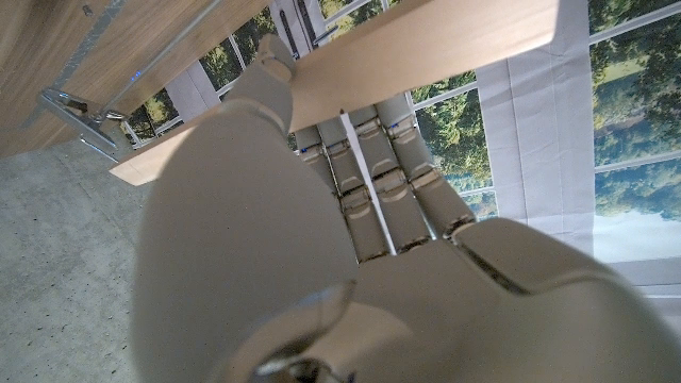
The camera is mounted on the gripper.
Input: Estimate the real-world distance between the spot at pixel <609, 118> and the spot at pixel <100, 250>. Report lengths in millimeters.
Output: about 1253 mm
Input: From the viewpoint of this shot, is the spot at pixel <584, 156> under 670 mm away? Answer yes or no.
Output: yes
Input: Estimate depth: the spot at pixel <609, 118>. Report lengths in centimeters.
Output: about 39.2 cm
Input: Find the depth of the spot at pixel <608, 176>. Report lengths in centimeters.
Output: about 42.4 cm
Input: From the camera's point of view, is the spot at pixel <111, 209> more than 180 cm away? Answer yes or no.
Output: no
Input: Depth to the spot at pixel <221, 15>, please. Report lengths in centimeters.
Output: about 44.3 cm
